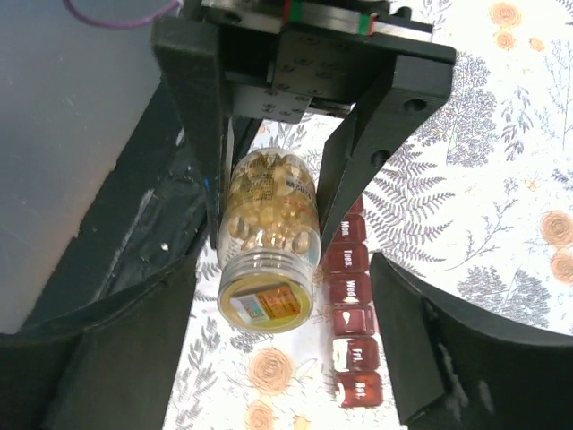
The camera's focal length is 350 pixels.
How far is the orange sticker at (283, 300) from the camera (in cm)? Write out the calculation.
Real size ≈ 1.4 cm
Edges: (264, 308), (295, 297)
Size in pixels = √((295 - 264)² + (308 - 297)²) = 33 px
Depth = focal length · real size / size in pixels = 350 · 1.4 / 33 = 14.8 cm
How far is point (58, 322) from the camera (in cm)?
8.0
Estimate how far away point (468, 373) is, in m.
0.07
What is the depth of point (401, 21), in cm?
12.2
